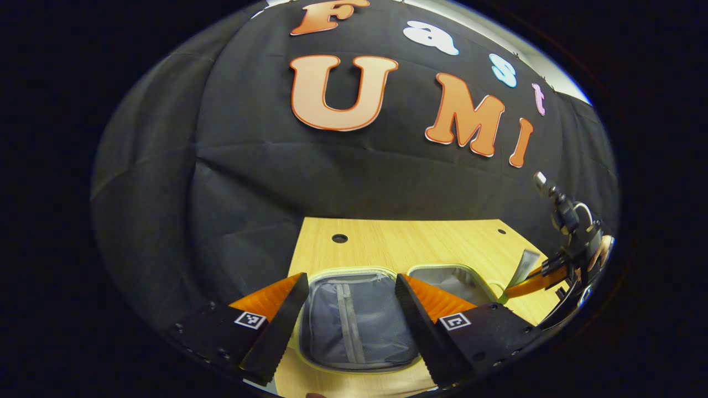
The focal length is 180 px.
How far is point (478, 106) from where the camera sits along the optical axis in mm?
441

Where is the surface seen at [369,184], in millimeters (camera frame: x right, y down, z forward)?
(61, -74, 643)

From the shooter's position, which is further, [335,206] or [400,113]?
[335,206]

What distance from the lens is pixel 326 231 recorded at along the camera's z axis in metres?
0.665

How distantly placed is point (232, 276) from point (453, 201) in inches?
41.33

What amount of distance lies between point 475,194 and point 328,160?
2.216 ft

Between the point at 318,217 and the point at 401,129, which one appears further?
the point at 318,217

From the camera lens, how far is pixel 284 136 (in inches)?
19.72

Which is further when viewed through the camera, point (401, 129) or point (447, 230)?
point (447, 230)

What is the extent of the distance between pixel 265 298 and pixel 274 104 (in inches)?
22.29

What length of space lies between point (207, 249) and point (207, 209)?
0.186m

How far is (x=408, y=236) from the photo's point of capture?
688 mm

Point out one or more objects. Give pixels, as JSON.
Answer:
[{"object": "mesh pocket", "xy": [357, 326]}]

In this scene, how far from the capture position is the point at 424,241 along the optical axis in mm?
661

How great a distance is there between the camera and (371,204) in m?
0.695

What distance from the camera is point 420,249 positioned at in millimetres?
611

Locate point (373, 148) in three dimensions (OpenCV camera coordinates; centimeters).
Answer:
(6.8, -20.3, 56.1)

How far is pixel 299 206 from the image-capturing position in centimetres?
66.6
